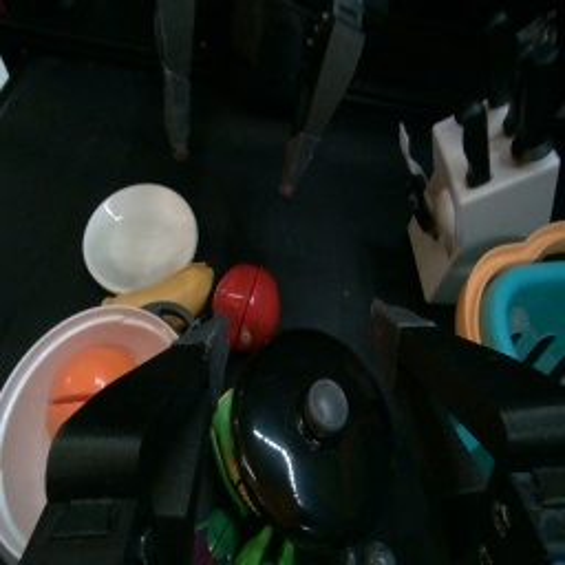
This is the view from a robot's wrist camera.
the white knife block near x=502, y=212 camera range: 25 cm
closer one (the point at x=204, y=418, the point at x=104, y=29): The point at x=204, y=418
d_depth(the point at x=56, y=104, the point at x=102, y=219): 7 cm
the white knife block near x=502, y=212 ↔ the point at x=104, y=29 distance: 49 cm
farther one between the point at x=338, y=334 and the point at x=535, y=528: The point at x=338, y=334
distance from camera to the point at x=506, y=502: 7 cm
